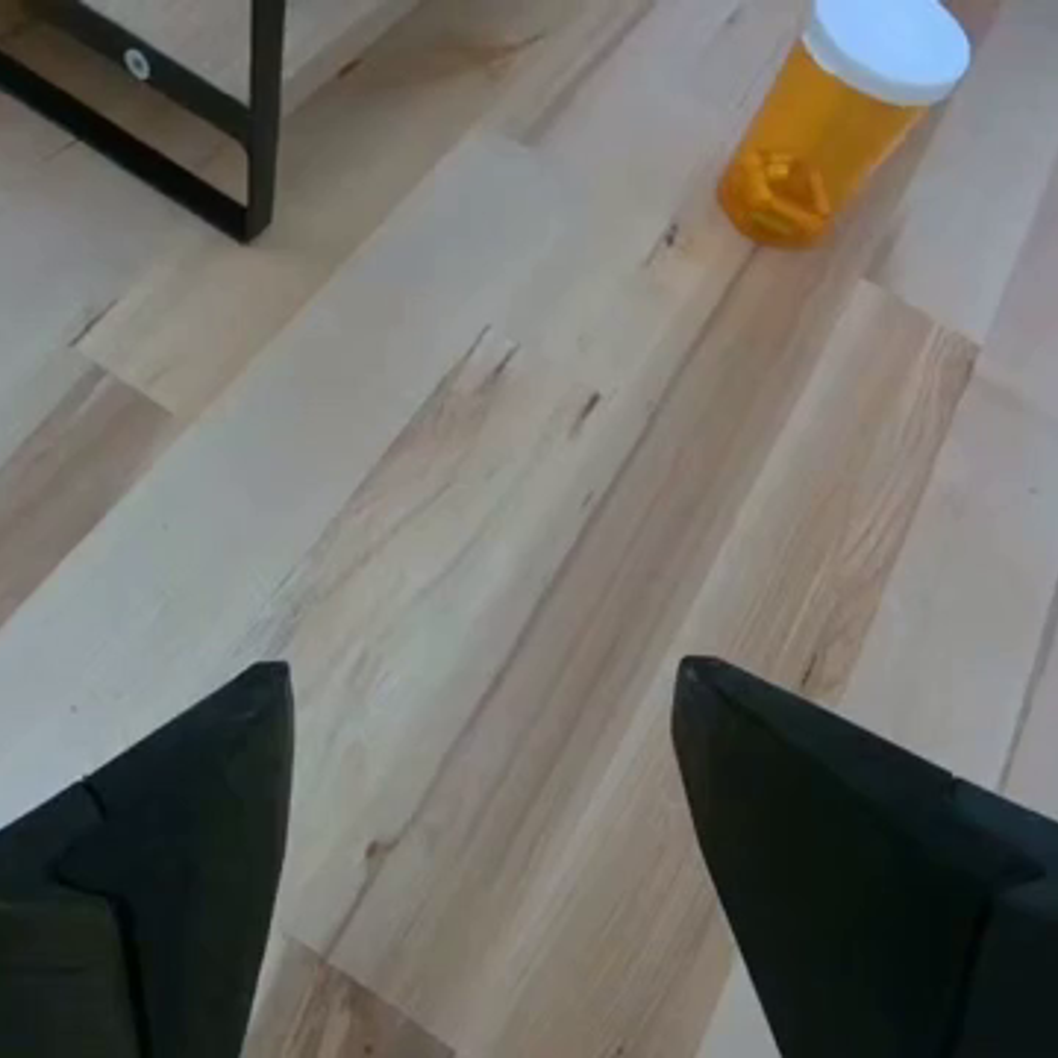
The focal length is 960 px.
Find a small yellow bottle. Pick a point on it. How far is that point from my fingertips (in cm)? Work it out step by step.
Where the fingertips would meet: at (485, 706), depth ≈ 11.0 cm
Small yellow bottle: at (874, 69), depth ≈ 24.8 cm
Ahead = object depth - fingertip depth = 24.8 - 11.0 = 13.8 cm
Right of the fingertips ≈ 11.5 cm
Down from the fingertips ≈ -14.3 cm
Total distance = √(ahead² + right² + down²) = √(13.8² + 11.5² + (-14.3)²) = 23.0 cm
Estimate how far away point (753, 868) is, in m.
0.088
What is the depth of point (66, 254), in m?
0.258
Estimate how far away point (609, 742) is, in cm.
22.4
